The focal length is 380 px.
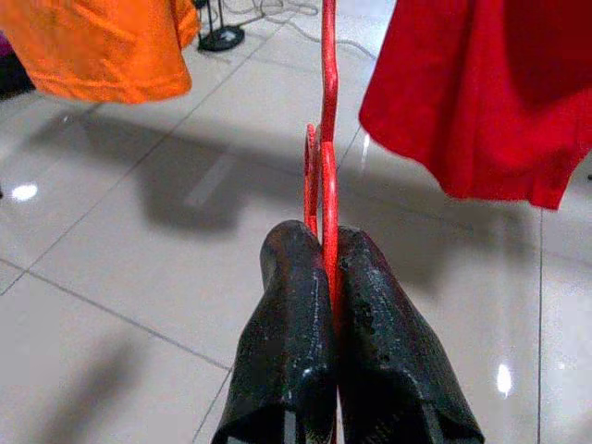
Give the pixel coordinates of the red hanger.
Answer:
[328,92]

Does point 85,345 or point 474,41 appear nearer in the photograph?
point 474,41

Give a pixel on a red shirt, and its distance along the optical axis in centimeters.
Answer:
[473,92], 32.5 centimeters

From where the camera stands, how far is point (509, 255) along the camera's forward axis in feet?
2.89

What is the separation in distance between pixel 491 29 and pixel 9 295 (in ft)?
3.29

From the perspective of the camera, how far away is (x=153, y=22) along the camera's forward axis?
14.51 inches

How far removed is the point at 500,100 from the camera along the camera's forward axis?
323 millimetres

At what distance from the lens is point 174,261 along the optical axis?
86.9 centimetres

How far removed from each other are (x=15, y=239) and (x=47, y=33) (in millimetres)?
736

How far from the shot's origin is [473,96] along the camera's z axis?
1.072ft

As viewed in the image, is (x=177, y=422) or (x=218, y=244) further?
(x=218, y=244)

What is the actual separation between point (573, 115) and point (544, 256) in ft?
2.27

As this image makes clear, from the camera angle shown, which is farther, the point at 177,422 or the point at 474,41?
the point at 177,422

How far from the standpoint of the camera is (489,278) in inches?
33.17

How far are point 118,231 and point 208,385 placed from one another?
0.45 meters

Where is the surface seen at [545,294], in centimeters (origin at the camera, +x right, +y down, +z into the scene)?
(55.6, 17.7, 81.6)

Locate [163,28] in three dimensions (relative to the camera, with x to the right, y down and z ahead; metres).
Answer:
(-0.134, -0.189, 0.376)

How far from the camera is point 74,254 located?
88.3 centimetres

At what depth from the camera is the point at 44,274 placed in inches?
33.49
